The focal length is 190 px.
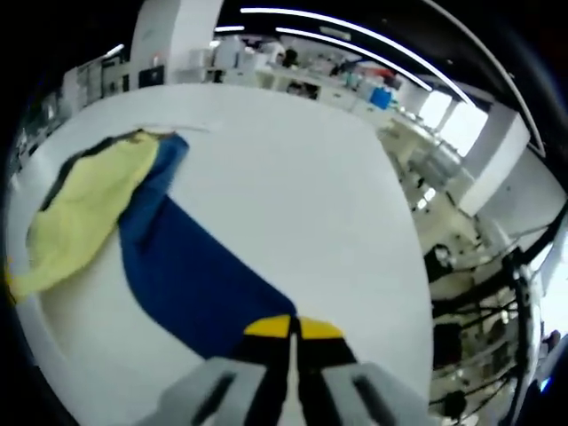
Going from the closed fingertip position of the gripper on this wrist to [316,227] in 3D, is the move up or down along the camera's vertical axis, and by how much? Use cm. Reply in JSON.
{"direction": "up", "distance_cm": 5.8}

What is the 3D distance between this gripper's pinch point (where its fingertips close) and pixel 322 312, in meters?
0.043

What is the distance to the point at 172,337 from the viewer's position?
113 millimetres

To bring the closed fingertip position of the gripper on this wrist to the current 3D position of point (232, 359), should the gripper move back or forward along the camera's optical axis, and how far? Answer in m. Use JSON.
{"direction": "back", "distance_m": 0.067}

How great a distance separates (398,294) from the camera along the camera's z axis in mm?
186

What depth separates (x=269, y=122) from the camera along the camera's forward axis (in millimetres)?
406

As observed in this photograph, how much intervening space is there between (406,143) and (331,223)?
2.984 m

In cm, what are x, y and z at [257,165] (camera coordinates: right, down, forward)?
(-5.1, -10.0, 27.6)

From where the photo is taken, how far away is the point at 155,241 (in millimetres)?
150

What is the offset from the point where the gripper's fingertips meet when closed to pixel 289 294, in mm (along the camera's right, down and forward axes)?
(-12, 4, 37)

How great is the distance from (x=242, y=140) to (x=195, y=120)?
17.6cm

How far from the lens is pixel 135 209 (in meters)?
0.163

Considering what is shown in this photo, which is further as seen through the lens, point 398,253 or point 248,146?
point 248,146

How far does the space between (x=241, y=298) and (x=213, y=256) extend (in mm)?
49

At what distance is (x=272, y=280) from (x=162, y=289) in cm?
10.2

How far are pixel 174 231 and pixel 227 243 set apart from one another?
5.9cm

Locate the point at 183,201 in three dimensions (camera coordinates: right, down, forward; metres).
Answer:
(-0.133, -0.034, 0.202)

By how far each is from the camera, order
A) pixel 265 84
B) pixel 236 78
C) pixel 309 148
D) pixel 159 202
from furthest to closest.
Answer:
pixel 265 84
pixel 236 78
pixel 309 148
pixel 159 202

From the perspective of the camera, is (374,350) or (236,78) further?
(236,78)

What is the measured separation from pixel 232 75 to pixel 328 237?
2.437 m

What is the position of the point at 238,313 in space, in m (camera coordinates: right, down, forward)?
(-0.041, 0.066, 0.131)

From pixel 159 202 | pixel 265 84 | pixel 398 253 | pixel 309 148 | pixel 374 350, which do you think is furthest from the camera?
pixel 265 84

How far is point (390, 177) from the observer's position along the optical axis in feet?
1.191

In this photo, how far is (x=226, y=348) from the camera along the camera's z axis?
0.371 ft

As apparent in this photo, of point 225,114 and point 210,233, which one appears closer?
point 210,233

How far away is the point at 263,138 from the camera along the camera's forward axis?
341mm

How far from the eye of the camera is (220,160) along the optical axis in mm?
268
